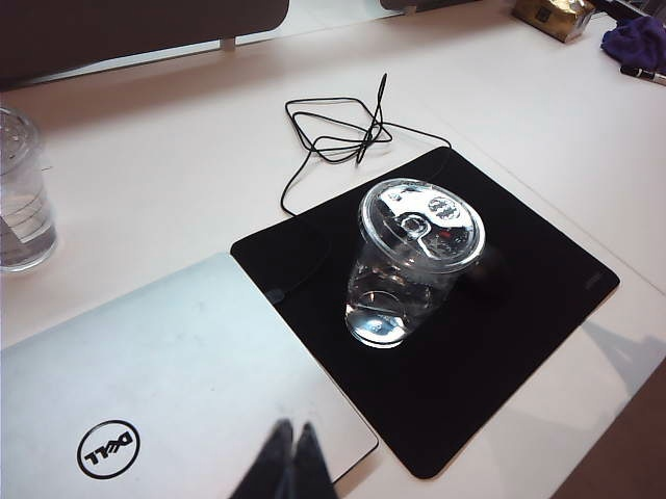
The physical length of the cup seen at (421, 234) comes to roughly 140 millimetres.
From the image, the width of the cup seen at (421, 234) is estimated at 82 millimetres.
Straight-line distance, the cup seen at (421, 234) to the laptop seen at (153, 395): 239 millimetres.
